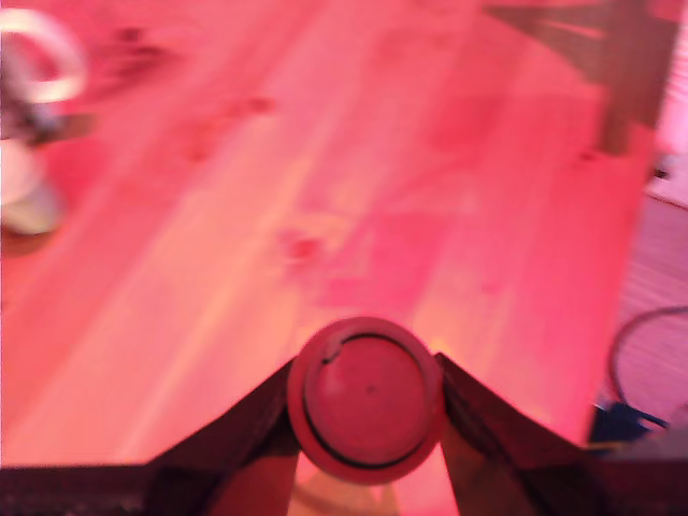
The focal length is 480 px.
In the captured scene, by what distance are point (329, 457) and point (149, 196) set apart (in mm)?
213

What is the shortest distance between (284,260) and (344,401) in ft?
0.502

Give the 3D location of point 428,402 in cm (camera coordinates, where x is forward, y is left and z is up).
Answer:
(10.7, -1.8, -3.1)

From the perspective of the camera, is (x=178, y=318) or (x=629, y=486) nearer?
(x=629, y=486)

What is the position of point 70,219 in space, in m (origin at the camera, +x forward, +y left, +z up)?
(0.264, 0.150, 0.023)

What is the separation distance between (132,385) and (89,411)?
0.068 ft

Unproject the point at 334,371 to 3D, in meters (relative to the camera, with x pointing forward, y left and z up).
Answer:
(0.109, 0.003, -0.025)

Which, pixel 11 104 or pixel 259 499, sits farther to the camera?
pixel 11 104

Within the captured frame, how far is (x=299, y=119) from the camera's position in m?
0.291

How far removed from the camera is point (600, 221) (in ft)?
0.847

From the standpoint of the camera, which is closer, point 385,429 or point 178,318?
point 385,429

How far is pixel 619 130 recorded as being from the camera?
11.19 inches

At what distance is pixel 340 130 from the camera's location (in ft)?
0.943

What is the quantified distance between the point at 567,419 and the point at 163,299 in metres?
0.197

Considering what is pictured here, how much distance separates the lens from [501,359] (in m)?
0.227

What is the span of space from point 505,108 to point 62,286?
10.45 inches

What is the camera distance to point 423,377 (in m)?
0.110

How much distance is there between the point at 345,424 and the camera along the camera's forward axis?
103mm

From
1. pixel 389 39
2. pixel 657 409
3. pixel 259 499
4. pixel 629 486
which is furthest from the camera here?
pixel 657 409

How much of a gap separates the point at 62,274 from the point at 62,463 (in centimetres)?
9.3

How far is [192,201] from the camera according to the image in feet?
0.880

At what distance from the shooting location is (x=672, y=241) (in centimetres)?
107.5

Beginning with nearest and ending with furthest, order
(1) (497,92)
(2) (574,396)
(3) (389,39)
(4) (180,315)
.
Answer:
1. (2) (574,396)
2. (4) (180,315)
3. (1) (497,92)
4. (3) (389,39)
